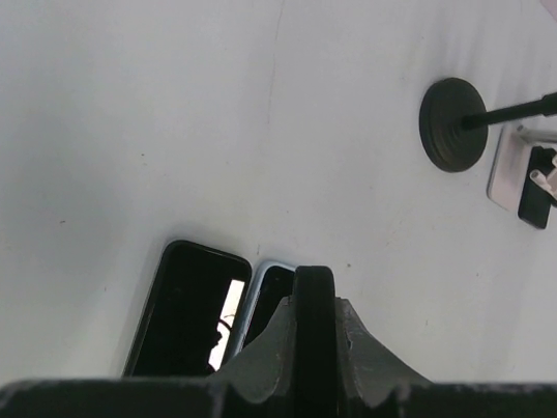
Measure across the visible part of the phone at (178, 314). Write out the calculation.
Actual span ≈ 7.3 cm
Endpoints: (146, 304), (231, 332)
Apparent span = √((231 - 146)² + (332 - 304)²) = 89 px
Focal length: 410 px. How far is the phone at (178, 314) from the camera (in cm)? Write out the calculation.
Depth = focal length × actual span / apparent span = 410 × 7.3 / 89 = 33.6 cm
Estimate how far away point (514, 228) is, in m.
0.59
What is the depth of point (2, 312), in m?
0.27
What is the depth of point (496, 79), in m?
0.55
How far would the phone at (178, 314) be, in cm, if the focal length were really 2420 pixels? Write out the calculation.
Depth = focal length × actual span / apparent span = 2420 × 7.3 / 89 = 198.5 cm
